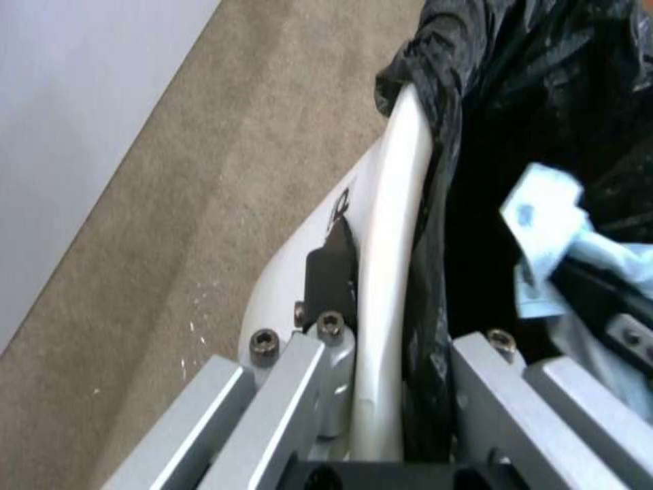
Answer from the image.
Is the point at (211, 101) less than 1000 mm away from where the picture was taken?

yes

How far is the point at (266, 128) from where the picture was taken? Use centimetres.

69.7 cm

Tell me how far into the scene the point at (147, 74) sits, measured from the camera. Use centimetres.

53.6 cm

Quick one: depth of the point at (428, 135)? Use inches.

4.0 in

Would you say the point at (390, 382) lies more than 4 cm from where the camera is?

yes

